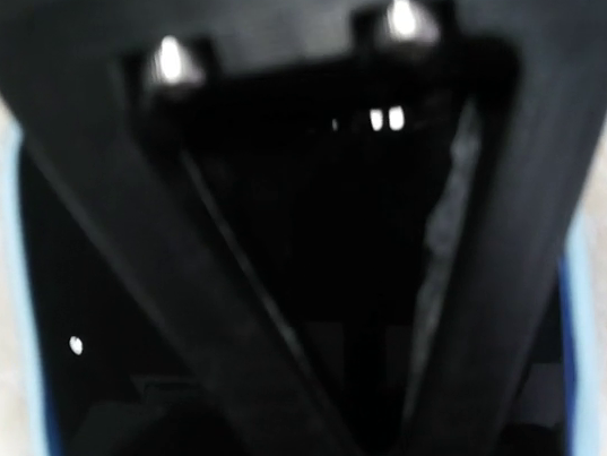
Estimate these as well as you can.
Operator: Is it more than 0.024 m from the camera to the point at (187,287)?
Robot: Yes.
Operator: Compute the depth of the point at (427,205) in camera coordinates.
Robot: 6.6 cm.
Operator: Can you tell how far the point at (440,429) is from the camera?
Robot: 6.1 cm.
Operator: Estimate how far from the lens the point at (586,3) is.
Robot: 4.5 cm.
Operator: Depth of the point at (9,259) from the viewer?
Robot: 17.2 cm.
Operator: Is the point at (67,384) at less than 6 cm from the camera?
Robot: No.
